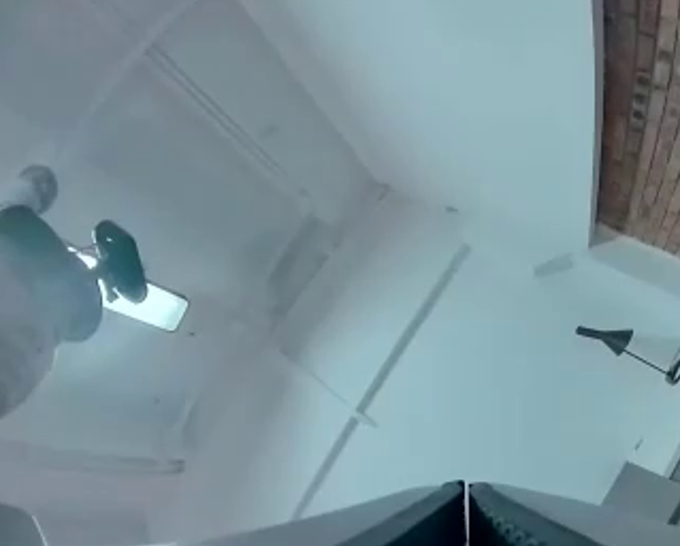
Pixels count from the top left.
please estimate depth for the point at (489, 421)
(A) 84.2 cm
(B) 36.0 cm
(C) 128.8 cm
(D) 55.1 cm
(C) 128.8 cm
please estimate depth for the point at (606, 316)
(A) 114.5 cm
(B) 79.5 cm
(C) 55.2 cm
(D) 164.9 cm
(A) 114.5 cm
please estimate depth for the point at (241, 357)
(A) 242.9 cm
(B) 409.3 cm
(A) 242.9 cm
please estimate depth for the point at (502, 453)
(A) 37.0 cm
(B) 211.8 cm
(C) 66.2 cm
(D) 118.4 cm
(D) 118.4 cm
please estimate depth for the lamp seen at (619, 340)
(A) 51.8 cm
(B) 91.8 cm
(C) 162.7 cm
(B) 91.8 cm
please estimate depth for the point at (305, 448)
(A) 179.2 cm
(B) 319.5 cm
(A) 179.2 cm
